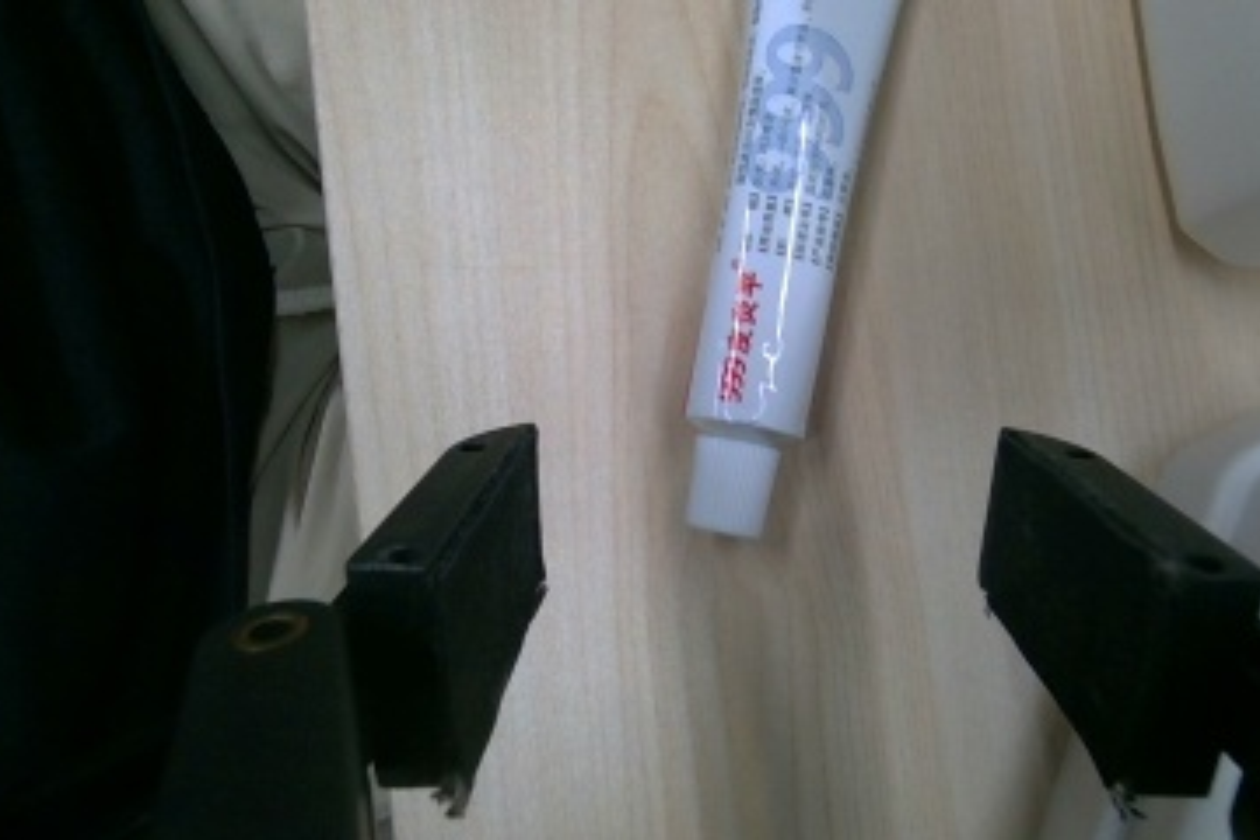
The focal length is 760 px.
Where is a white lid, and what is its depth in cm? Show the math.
Location: (733, 463)
Opposite edges: (723, 533), (738, 444)
Size in the image = √((738 - 723)² + (533 - 444)²) = 90 px
Real size ≈ 1.6 cm
Distance = focal length · real size / size in the image = 760 · 1.6 / 90 = 13.5 cm
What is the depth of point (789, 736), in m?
0.143
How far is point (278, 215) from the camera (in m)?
0.247
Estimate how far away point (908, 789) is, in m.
0.141
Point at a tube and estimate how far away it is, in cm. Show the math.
Location: (820, 40)
Opposite edges: (720, 247), (830, 271)
Size in the image = √((830 - 720)² + (271 - 247)²) = 113 px
Real size ≈ 1.9 cm
Distance = focal length · real size / size in the image = 760 · 1.9 / 113 = 12.8 cm
